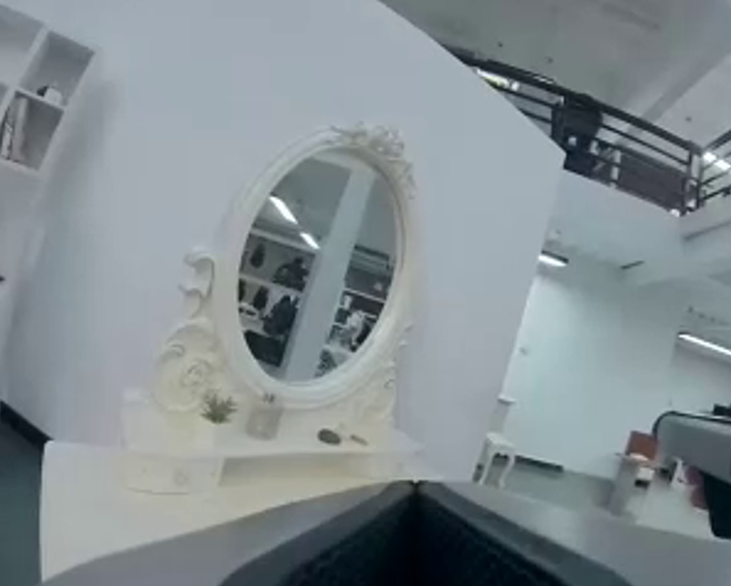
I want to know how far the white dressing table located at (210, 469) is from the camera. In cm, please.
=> approx. 62.9cm
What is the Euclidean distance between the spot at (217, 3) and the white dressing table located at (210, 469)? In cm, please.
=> approx. 208.5cm
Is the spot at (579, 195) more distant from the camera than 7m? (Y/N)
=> N
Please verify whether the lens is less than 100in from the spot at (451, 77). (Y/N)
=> Y
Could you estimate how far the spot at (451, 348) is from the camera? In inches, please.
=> approx. 47.2in
